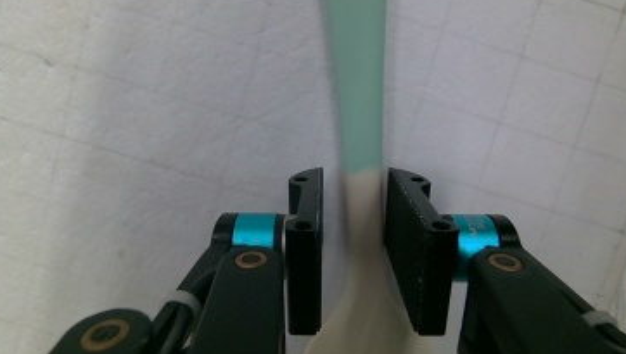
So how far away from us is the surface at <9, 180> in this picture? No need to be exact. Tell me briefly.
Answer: Roughly 0.11 m from the viewpoint.
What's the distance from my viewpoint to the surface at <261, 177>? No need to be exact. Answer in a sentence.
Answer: Its depth is about 0.11 m.
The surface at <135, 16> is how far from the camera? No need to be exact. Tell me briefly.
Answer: 0.10 m, roughly.
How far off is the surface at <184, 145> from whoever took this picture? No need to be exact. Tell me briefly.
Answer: About 0.11 m from the camera.
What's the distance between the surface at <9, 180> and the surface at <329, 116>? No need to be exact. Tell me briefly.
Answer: Roughly 0.09 m in a straight line.
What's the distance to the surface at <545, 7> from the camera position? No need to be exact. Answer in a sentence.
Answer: The depth is 0.10 m.
